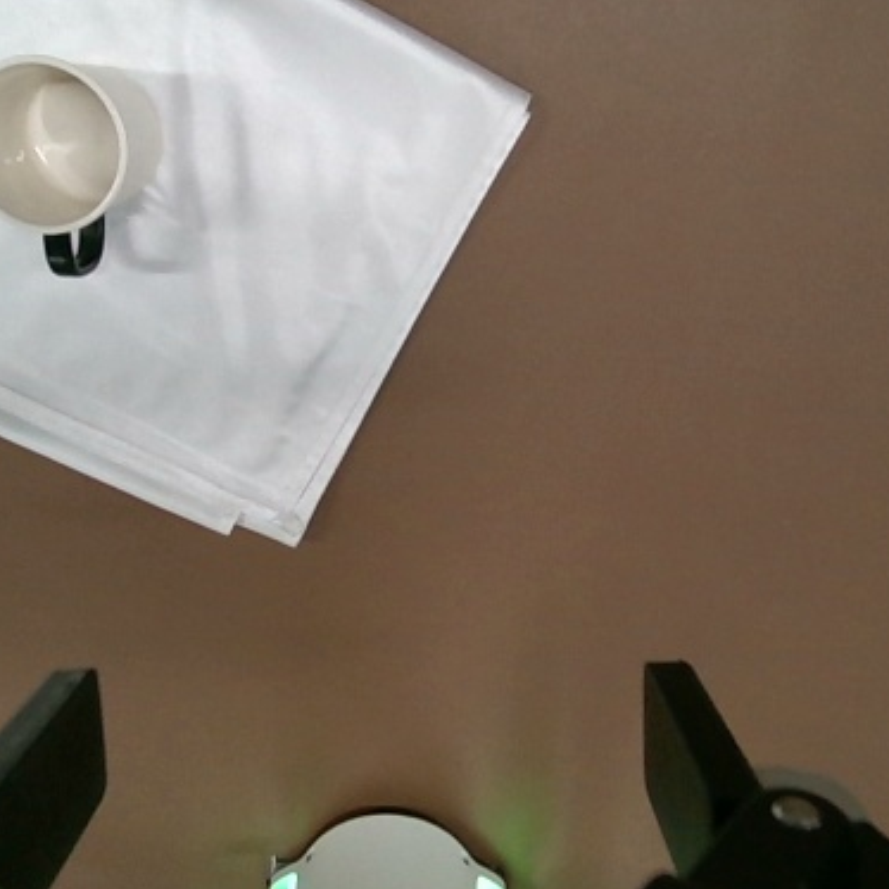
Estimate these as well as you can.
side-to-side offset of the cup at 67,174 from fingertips Left by 17.9 cm.
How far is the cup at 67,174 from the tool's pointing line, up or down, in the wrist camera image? Up by 11.1 cm.
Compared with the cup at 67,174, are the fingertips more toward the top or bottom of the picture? Bottom.
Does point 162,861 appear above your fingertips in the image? No.
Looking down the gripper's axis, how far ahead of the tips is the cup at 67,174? Around 33.4 cm.
